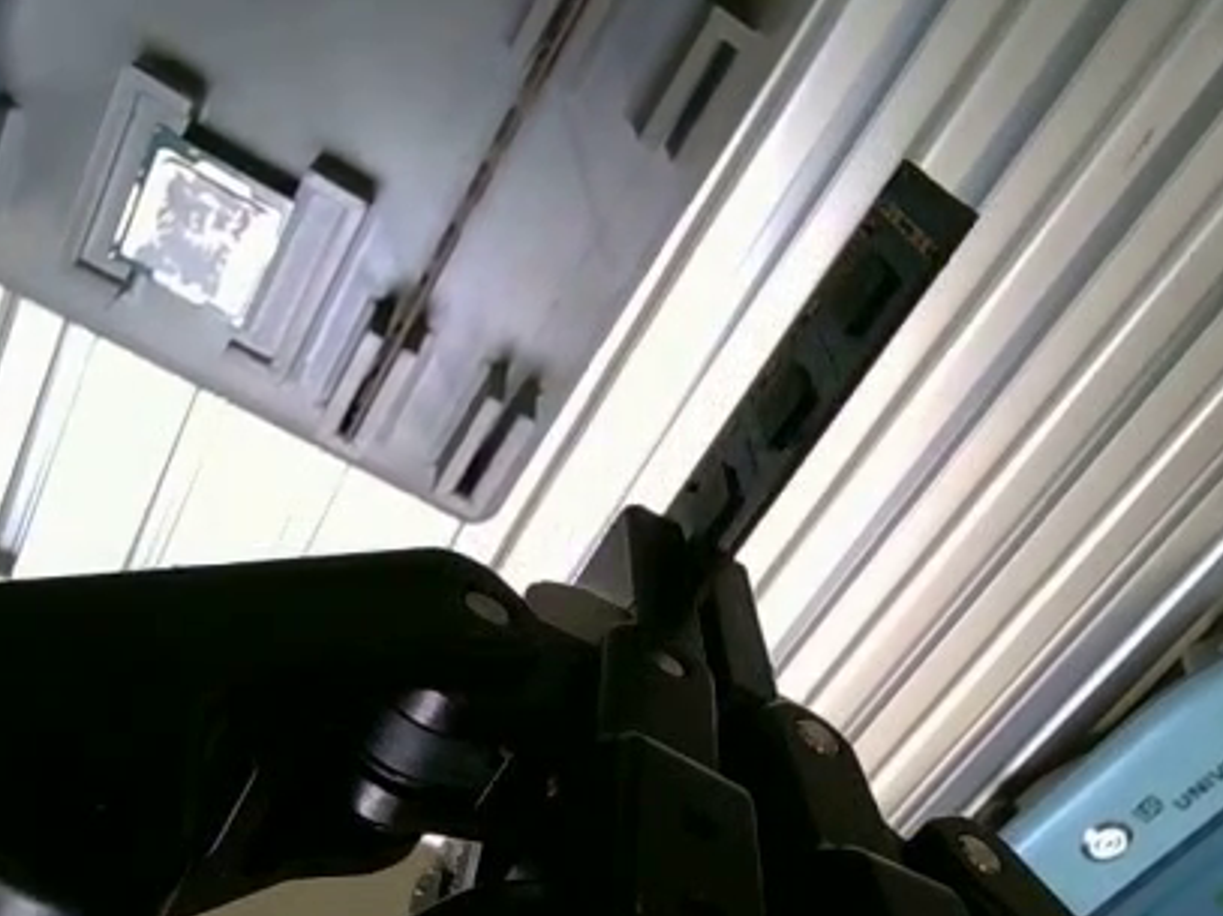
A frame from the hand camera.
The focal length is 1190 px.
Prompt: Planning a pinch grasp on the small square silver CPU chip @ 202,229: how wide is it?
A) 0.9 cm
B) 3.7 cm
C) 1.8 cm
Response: B)

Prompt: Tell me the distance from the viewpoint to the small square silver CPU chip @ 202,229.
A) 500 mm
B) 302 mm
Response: B)

